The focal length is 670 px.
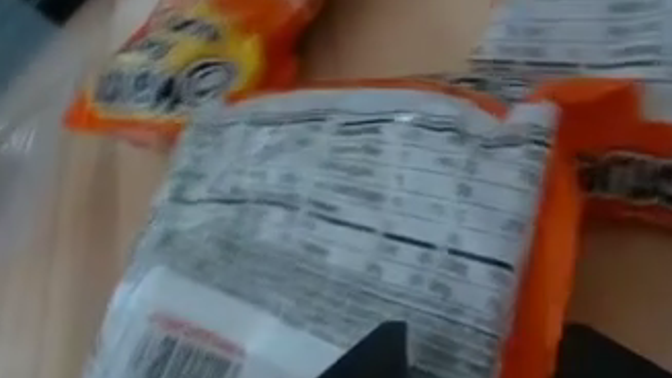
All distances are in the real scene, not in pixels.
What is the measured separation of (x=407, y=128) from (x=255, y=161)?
1.72 inches

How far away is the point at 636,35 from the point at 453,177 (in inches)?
1.60

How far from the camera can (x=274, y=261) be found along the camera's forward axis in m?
0.137

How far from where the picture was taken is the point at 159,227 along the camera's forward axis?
6.74 inches

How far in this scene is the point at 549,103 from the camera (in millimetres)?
113

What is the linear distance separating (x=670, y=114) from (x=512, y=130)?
0.026 m

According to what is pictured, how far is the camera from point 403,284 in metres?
0.114

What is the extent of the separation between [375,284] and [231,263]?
4.0cm

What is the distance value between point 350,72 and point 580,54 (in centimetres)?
10.9

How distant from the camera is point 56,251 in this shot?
1.014 feet

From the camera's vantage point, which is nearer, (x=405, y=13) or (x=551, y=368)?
(x=551, y=368)

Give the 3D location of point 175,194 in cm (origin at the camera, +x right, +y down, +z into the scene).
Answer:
(-3.9, 0.2, 17.4)

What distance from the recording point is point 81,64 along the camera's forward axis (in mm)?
406

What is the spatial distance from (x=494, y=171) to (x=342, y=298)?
0.036 m

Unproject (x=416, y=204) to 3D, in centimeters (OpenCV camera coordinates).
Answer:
(1.5, 0.3, 11.9)

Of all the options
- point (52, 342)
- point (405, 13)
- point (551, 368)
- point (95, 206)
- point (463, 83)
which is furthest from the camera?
point (95, 206)

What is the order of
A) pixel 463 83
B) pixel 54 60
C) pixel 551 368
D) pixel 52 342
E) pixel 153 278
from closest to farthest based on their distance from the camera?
pixel 551 368, pixel 463 83, pixel 153 278, pixel 52 342, pixel 54 60

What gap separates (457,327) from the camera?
0.339ft

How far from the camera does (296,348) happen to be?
0.123 m

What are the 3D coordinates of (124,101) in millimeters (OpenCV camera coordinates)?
(-73, -30, 250)

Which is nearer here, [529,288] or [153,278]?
[529,288]

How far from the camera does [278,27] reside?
23.0cm

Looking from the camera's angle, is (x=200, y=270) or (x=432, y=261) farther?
(x=200, y=270)
